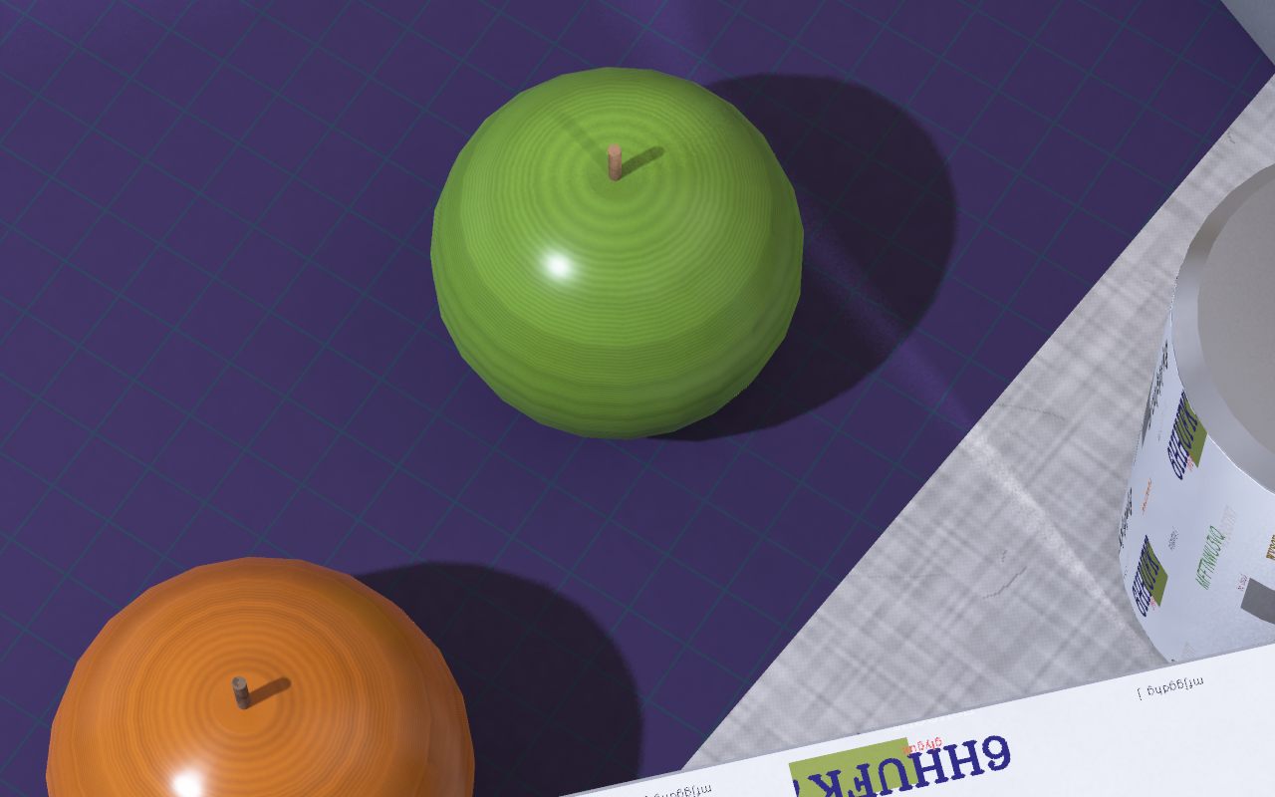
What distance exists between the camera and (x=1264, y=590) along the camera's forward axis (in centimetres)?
79.4

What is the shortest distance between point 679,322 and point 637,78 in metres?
0.05

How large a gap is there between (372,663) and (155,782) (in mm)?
44

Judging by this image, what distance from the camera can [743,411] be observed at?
34.66 inches

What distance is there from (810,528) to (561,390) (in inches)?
2.56

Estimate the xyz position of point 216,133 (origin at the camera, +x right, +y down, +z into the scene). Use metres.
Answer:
(-0.086, -0.054, 0.907)

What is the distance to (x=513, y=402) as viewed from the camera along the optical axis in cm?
85.0

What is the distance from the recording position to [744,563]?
867mm

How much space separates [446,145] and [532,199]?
0.08 metres

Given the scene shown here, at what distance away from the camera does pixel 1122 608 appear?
862mm

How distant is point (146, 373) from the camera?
885 mm

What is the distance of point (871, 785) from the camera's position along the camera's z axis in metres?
0.65

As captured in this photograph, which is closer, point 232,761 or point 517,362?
point 232,761

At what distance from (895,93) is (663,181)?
0.10m

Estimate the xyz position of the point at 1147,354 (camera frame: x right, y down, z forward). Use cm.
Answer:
(10.2, -0.9, 88.4)

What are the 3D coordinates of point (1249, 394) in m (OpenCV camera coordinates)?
(0.105, -0.001, 0.760)

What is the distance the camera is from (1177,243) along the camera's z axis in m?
0.89

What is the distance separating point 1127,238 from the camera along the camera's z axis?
0.90 metres

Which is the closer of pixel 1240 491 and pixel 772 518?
pixel 1240 491

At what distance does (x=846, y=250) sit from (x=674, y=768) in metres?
0.12

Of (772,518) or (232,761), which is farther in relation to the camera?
(772,518)
